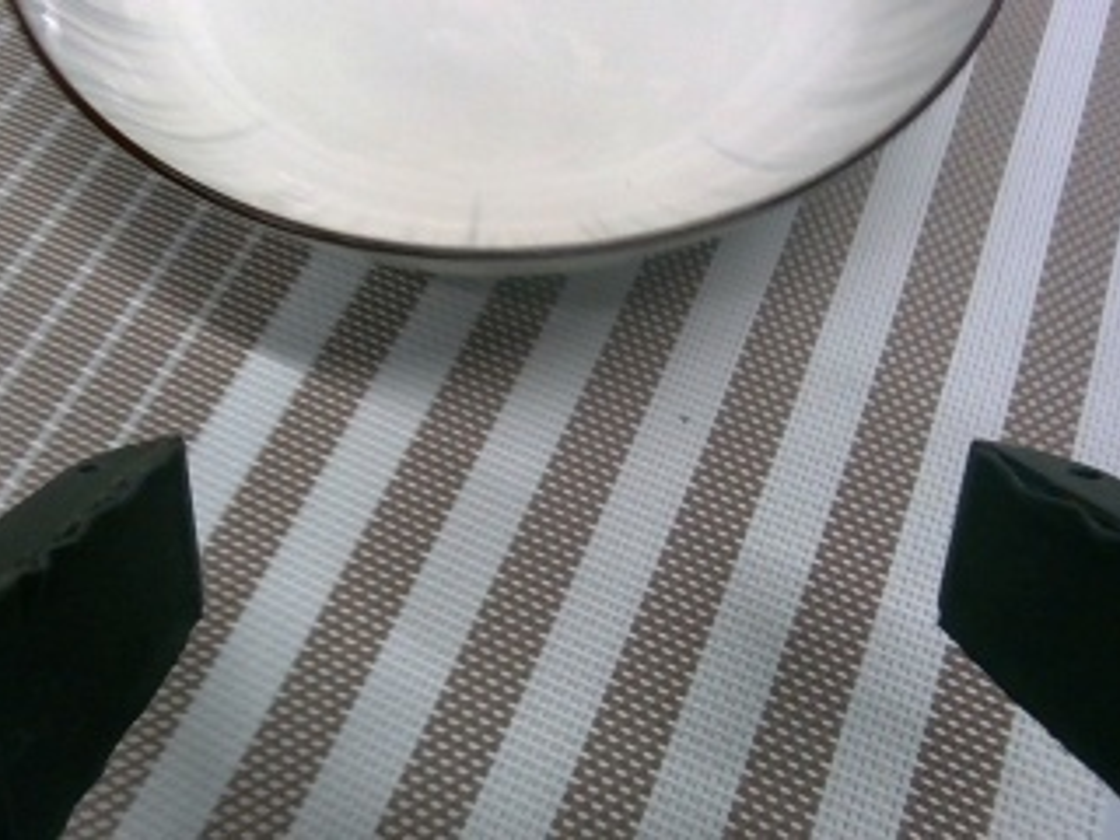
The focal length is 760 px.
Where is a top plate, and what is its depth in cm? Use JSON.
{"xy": [460, 131], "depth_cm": 14.4}
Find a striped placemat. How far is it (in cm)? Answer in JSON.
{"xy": [575, 491], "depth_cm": 12.6}
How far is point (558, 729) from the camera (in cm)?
11.3
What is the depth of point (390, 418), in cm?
13.1
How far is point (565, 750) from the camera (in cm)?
11.2
